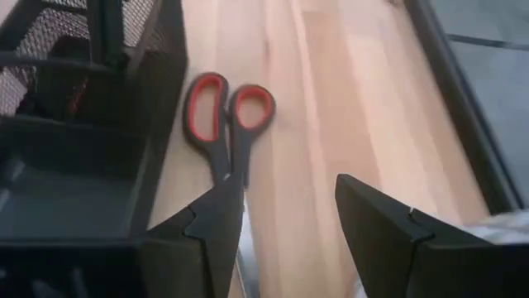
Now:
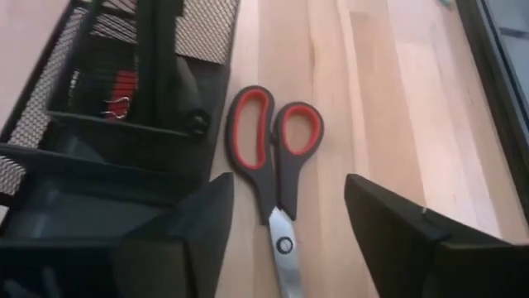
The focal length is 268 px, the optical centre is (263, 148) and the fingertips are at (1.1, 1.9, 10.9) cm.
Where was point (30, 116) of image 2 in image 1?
out of view
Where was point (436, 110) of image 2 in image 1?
[387, 94]
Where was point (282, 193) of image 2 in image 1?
[234, 163]
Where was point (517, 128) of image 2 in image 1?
[464, 109]
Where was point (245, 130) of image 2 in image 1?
[202, 110]
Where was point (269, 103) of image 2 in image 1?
[224, 86]
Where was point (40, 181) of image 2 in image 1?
[10, 157]
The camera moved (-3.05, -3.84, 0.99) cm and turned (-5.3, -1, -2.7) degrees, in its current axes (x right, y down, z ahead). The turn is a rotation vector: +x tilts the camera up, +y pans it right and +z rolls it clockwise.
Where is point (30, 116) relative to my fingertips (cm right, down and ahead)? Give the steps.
Same point in image 1: out of view, so can't triangulate
Depth ≈ 15.5 cm
Right of the camera ≈ -13.7 cm
Down from the camera ≈ -1.9 cm
Offset = (right, down, depth) − fingertips = (-13.7, -1.9, 15.5) − (1.1, 1.9, 10.9) = (-14.8, -3.8, 4.6) cm
If I closed now, would that point be between the fingertips? no
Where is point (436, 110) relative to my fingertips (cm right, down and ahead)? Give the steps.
Same point in image 1: (387, 94)
Lens distortion: small
Without the rotation = (387, 94) rotated by (5.3, 1, 2.7) degrees = (399, 73)
Disparity in x = 399 − 436 = -37 px
Pixels from centre = 399 − 263 = 136 px
Depth = (focal length × move right − pixels from centre × move ahead) ÷ disparity = (268 × (-3.05) − 136 × 0.99) ÷ (-37) = (-817.4 − 134.64) ÷ (-37) = -952.04 ÷ (-37) = 25.7 cm
Right of the camera ≈ 16.8 cm
Down from the camera ≈ -3.7 cm
Offset = (right, down, depth) − fingertips = (16.8, -3.7, 25.7) − (1.1, 1.9, 10.9) = (15.7, -5.6, 14.8) cm
If I closed now, would that point be between the fingertips? no
